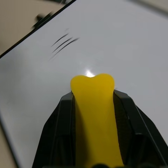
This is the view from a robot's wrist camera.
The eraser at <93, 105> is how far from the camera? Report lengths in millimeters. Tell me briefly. Depth: 92 millimetres.
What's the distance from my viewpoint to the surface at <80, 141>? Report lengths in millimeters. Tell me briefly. That's 84 millimetres.
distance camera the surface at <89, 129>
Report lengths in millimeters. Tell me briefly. Its depth is about 86 millimetres.
